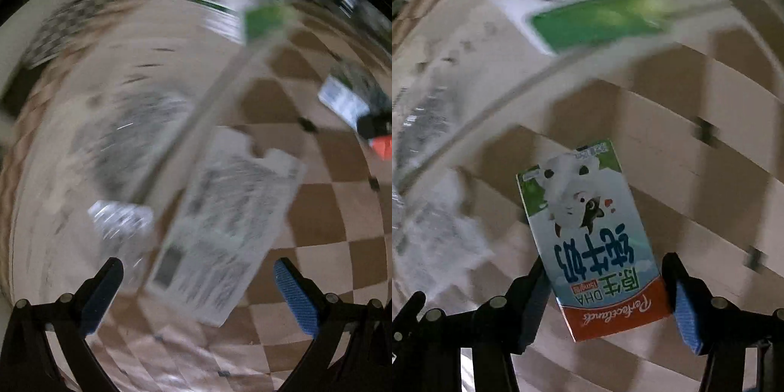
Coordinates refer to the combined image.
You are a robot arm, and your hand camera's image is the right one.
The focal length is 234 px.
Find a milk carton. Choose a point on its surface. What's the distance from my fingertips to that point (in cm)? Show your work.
Where the fingertips would meet: pixel (610, 261), depth ≈ 12.9 cm
Milk carton: pixel (591, 239), depth ≈ 10.1 cm
Ahead = object depth − fingertip depth = 10.1 − 12.9 = -2.8 cm
Right of the fingertips ≈ -0.9 cm
Down from the fingertips ≈ -1.8 cm
Distance = √(ahead² + right² + down²) = √((-2.8)² + (-0.9)² + (-1.8)²) = 3.4 cm
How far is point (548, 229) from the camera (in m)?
0.104
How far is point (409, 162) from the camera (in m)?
0.180
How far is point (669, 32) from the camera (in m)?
0.132
